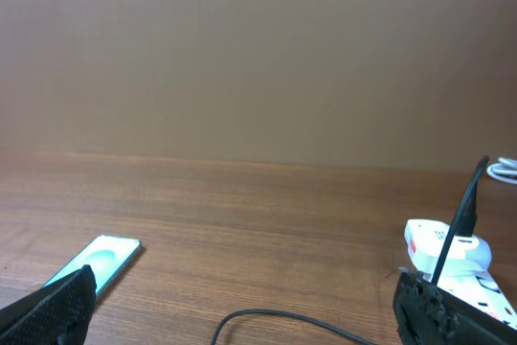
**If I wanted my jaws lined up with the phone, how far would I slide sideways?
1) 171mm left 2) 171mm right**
1

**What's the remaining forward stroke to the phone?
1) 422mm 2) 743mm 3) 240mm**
3

